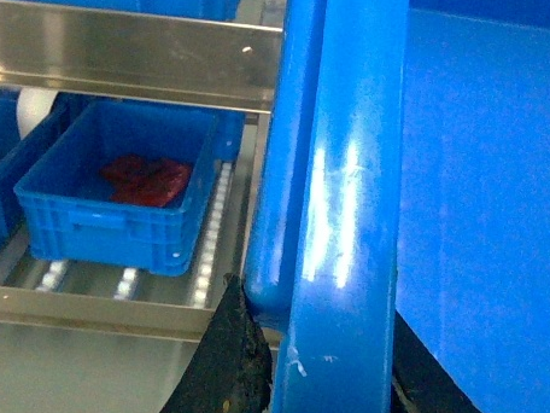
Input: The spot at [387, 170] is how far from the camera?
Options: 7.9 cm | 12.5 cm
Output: 7.9 cm
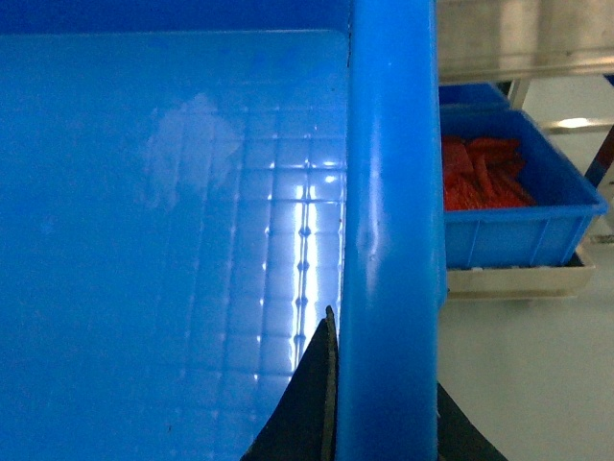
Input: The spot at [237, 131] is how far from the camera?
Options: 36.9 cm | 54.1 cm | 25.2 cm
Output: 25.2 cm
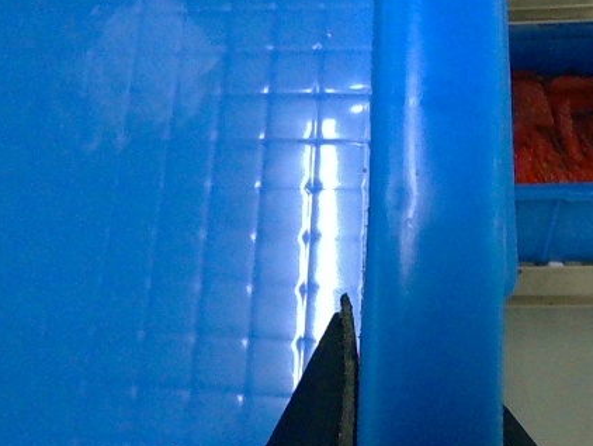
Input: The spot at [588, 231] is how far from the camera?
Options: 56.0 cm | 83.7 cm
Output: 83.7 cm
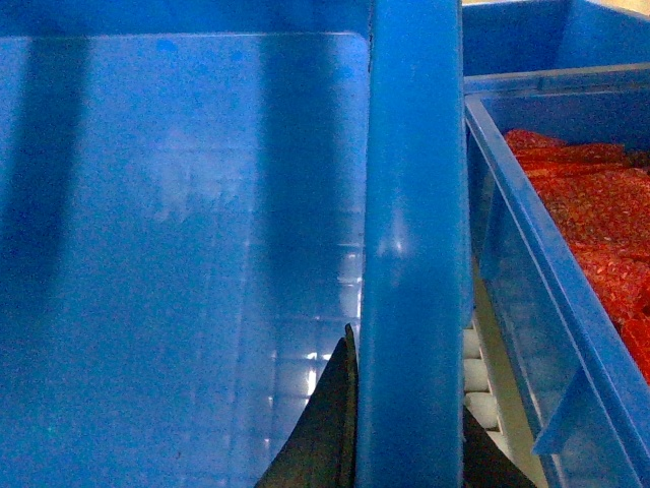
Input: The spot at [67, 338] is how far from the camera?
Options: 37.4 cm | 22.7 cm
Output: 22.7 cm
